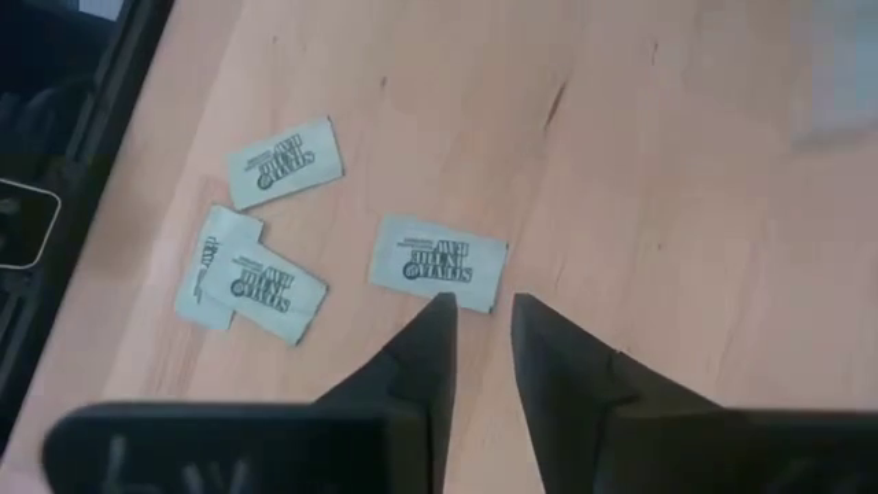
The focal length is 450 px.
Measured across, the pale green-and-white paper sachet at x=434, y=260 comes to 1.3 inches.
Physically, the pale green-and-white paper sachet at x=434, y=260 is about 2.5 inches in length.
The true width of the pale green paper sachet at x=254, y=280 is 1.4 inches.
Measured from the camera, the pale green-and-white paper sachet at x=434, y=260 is 8.5 inches away.
